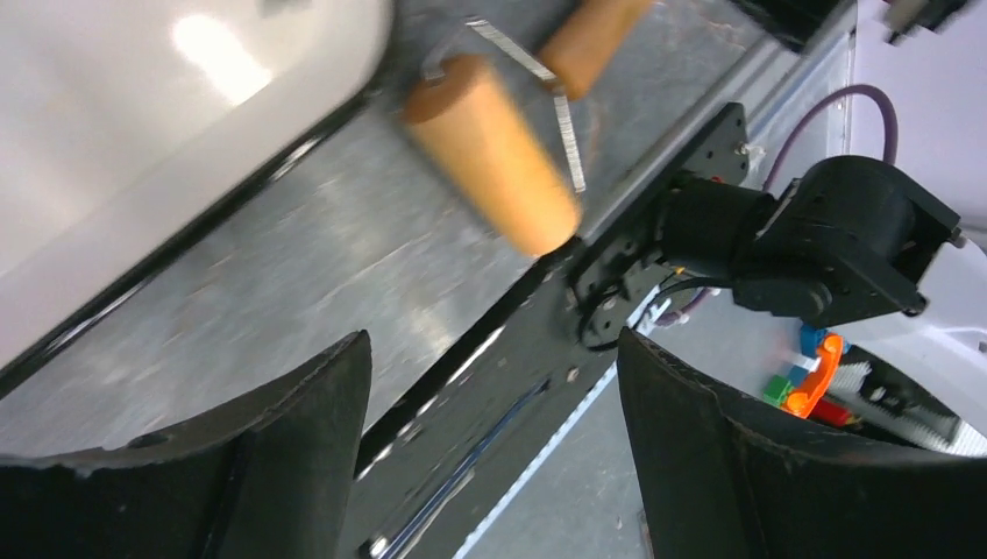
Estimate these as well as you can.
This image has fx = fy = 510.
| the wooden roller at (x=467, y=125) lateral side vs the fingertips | left |
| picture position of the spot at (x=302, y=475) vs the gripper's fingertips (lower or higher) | lower |
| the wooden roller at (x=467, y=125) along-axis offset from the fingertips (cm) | 9.1 |
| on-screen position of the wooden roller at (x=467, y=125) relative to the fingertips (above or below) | above |
